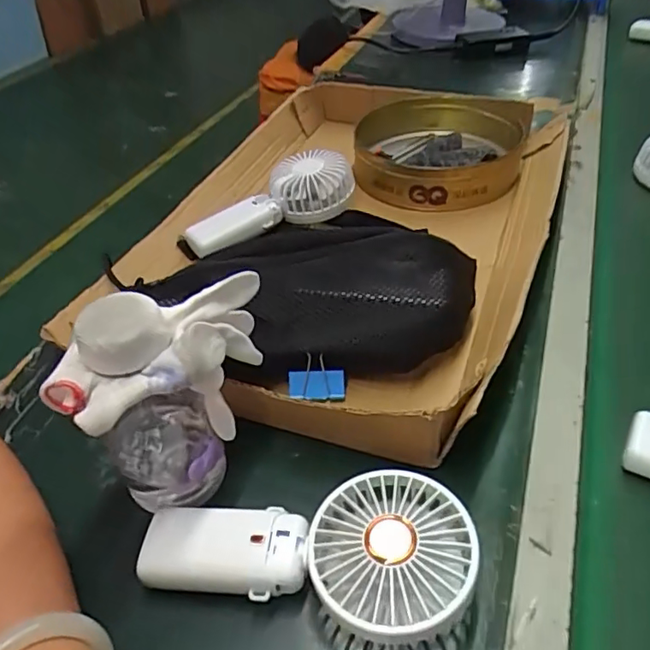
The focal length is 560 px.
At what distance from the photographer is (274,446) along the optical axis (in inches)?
15.71

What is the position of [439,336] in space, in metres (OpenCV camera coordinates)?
(0.085, 0.009, 0.415)

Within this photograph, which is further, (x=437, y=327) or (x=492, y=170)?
(x=492, y=170)

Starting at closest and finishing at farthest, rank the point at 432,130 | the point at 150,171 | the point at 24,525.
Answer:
1. the point at 24,525
2. the point at 432,130
3. the point at 150,171

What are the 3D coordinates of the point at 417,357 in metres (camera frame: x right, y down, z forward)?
(0.068, 0.024, 0.412)

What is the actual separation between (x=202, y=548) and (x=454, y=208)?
1.409 ft

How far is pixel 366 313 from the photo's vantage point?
1.370ft

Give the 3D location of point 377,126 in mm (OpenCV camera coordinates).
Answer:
(68, -258, 723)

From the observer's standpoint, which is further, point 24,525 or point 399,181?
point 399,181

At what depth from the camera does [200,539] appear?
0.318 metres

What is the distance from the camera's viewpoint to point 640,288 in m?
0.584

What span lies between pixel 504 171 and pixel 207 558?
0.485 metres

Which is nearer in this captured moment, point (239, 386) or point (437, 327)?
point (239, 386)

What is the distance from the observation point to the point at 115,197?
195.5 centimetres

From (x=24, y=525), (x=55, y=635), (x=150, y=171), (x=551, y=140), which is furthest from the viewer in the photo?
(x=150, y=171)

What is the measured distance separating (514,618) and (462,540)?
0.206 feet

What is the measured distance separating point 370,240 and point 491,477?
0.662ft

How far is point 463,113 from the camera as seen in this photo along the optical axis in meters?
0.698

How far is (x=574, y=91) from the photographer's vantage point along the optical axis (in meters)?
0.820

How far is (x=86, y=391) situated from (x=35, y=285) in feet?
6.069

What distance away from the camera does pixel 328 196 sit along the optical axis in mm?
549

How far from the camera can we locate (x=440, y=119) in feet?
2.341

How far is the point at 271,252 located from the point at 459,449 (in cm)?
20.7
